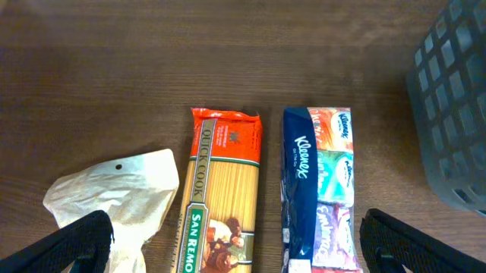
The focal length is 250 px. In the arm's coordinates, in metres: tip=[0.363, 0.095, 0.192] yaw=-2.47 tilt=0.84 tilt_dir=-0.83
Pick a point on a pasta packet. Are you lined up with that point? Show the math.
Pasta packet: at (215, 236)
Where the gripper would land, going straight down: (255, 231)
Gap right in the image ≈ -0.042 m
Gap up in the image ≈ -0.004 m
Image right, in the arm's axes = (cos(yaw), sin(yaw)) = (cos(-2.47), sin(-2.47)) = (-0.783, -0.622)
Image up, in the arm's axes = (-sin(yaw), cos(yaw)) = (0.622, -0.783)
Move = gap right × image right + gap up × image up = -0.042 × (-0.783, -0.622) + (-0.004) × (0.622, -0.783) = (0.030, 0.029) m
New position = tip + move = (0.363, 0.095) + (0.030, 0.029) = (0.393, 0.124) m
Length of the move = √(0.030² + 0.029²) = 0.042 m
Lined up (within 0.02 m)? 0.042 ≥ 0.02, so no
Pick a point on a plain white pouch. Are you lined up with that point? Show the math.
Plain white pouch: at (127, 186)
Where the gripper would land, going straight down: (255, 231)
Gap right in the image ≈ -0.150 m
Gap up in the image ≈ 0.049 m
Image right, in the arm's axes = (cos(yaw), sin(yaw)) = (cos(-2.47), sin(-2.47)) = (-0.783, -0.622)
Image up, in the arm's axes = (-sin(yaw), cos(yaw)) = (0.622, -0.783)
Move = gap right × image right + gap up × image up = -0.150 × (-0.783, -0.622) + 0.049 × (0.622, -0.783) = (0.148, 0.055) m
New position = tip + move = (0.363, 0.095) + (0.148, 0.055) = (0.511, 0.150) m
Length of the move = √(0.148² + 0.055²) = 0.158 m
Lined up (within 0.02 m)? 0.158 ≥ 0.02, so no
